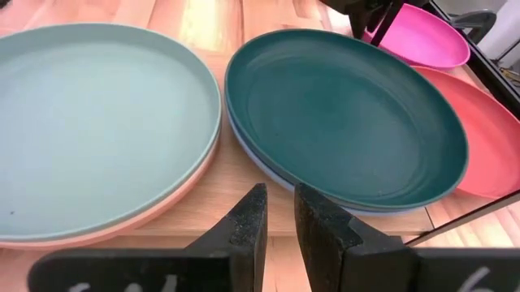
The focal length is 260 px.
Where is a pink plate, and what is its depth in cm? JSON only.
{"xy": [490, 124], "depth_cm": 33.2}
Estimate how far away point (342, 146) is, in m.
0.221
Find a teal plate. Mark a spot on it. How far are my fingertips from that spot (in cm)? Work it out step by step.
Where the fingertips would meet: pixel (283, 191), depth ≈ 10.9 cm
Teal plate: pixel (349, 124), depth ≈ 23.7 cm
Forward = object depth − fingertip depth = 23.7 − 10.9 = 12.8 cm
Right of the fingertips ≈ 7.2 cm
Down from the fingertips ≈ -3.9 cm
Straight-line distance = √(forward² + right² + down²) = √(12.8² + 7.2² + (-3.9)²) = 15.2 cm
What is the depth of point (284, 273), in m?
0.208
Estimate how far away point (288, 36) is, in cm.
26.4
